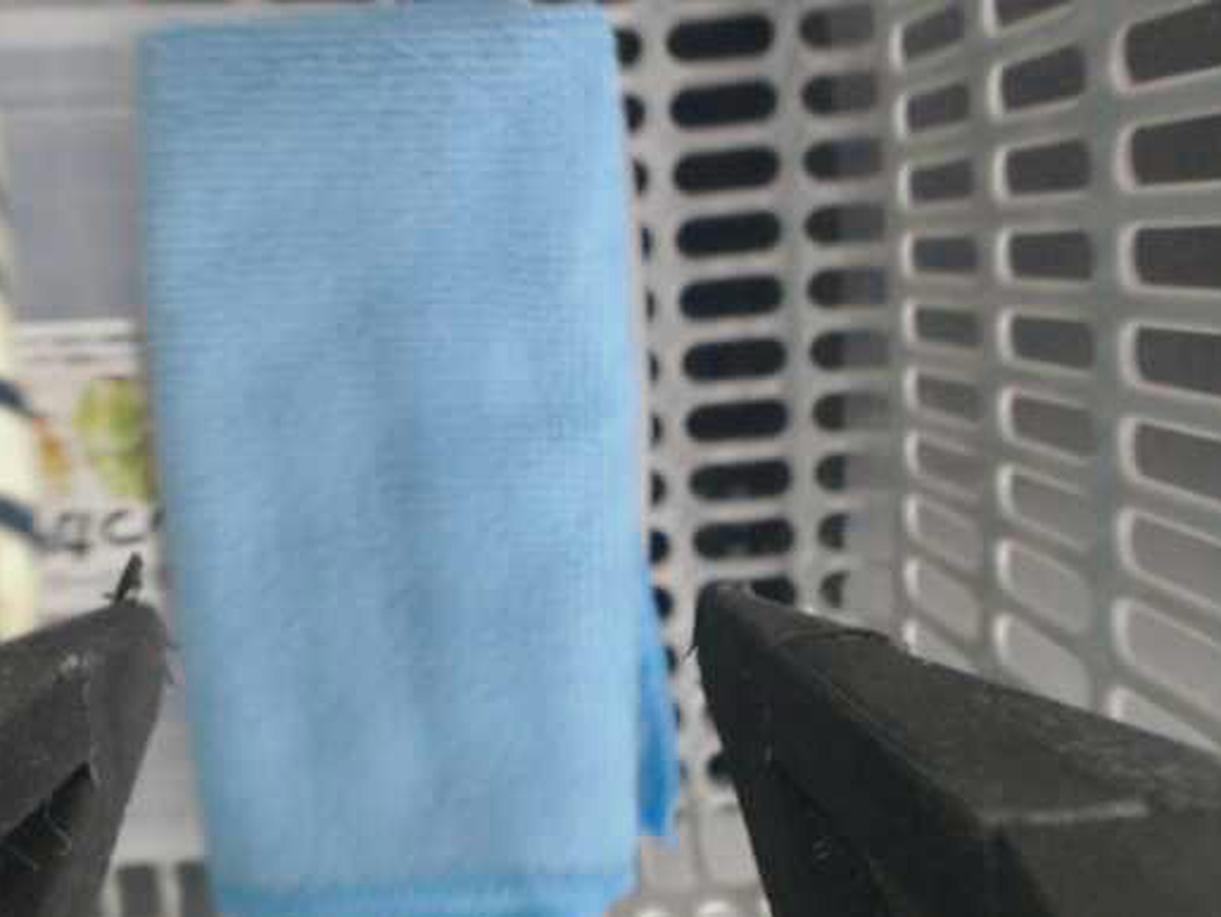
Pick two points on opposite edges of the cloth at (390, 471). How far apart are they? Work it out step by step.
Real span ≈ 7.4 cm
Edges: (161, 491), (642, 451)
Span in the image = √((642 - 161)² + (491 - 451)²) = 483 px
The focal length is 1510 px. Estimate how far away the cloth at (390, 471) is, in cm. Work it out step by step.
Distance from the camera = focal length · real span / span in the image = 1510 · 7.4 / 483 = 23.1 cm
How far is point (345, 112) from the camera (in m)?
0.22
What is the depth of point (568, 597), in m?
0.23
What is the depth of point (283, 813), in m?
0.24
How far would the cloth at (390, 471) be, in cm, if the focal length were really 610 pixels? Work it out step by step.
Distance from the camera = focal length · real span / span in the image = 610 · 7.4 / 483 = 9.3 cm
